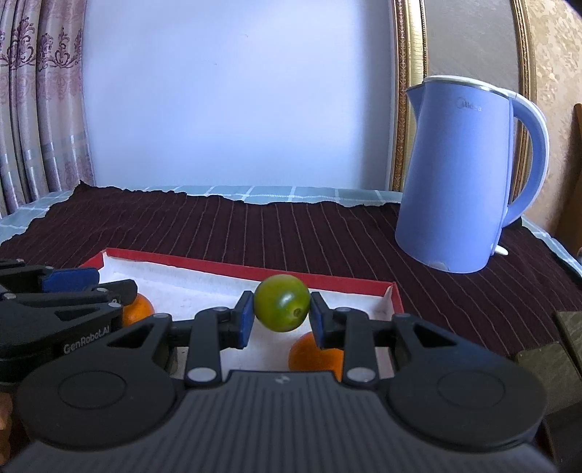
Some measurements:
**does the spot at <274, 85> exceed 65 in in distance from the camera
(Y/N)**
N

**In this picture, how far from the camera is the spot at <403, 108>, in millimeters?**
about 541 mm

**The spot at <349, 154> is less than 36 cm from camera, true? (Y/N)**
N

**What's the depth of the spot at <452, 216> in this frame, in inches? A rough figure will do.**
about 11 in

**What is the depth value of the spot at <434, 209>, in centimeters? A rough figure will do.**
about 29 cm

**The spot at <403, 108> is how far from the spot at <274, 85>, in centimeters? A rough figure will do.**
about 37 cm

